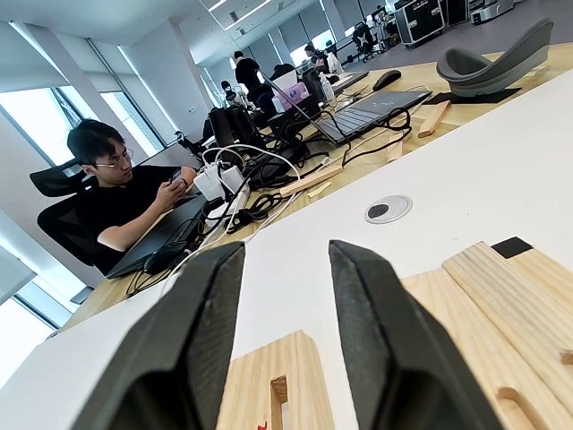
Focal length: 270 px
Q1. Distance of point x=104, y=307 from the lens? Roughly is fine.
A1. 23 in from the camera.

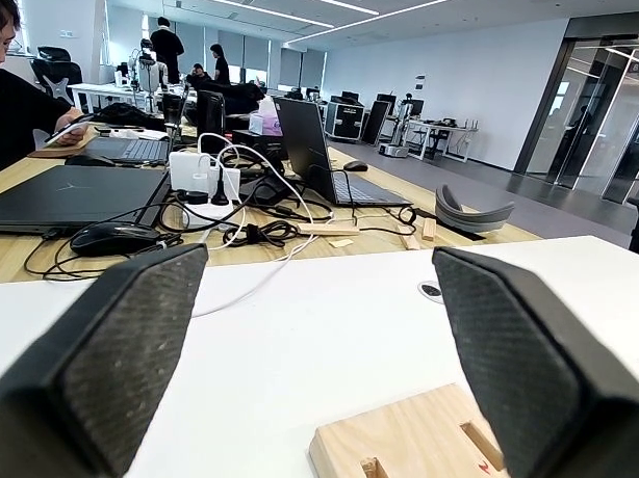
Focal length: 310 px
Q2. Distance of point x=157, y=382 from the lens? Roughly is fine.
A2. 3 in from the camera.

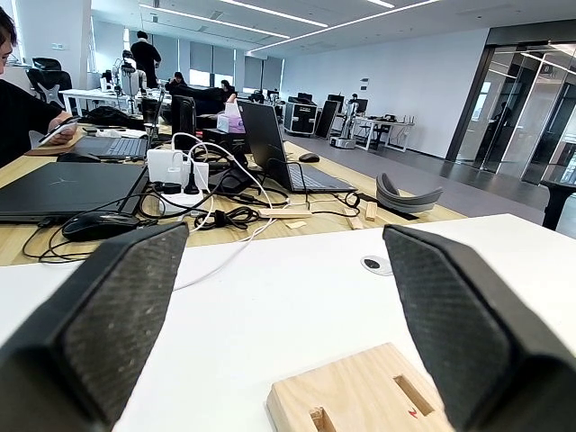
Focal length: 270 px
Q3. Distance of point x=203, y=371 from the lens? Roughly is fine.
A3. 10 in from the camera.

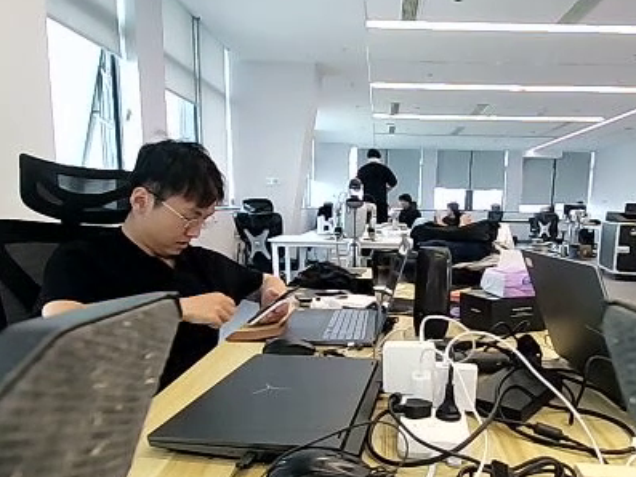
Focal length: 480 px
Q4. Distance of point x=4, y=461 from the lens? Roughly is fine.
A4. 2 in from the camera.

